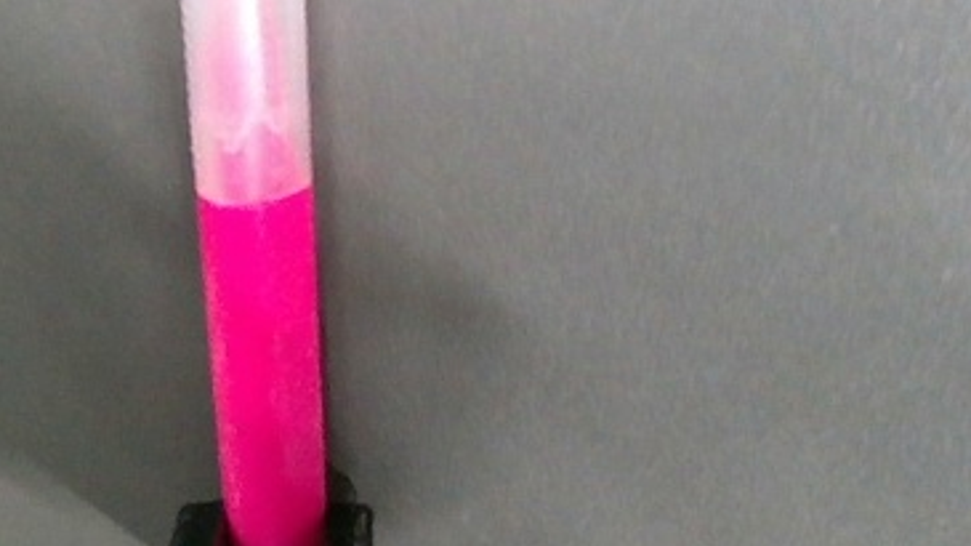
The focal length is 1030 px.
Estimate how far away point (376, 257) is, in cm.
14.5
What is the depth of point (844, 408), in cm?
14.3
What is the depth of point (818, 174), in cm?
13.1
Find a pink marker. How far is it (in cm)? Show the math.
Pixel: (259, 400)
Edge pixels: (209, 329), (320, 324)
Span in pixels = √((320 - 209)² + (329 - 324)²) = 111 px
Physical span ≈ 1.4 cm
Distance = focal length × physical span / span in pixels = 1030 × 1.4 / 111 = 13.0 cm
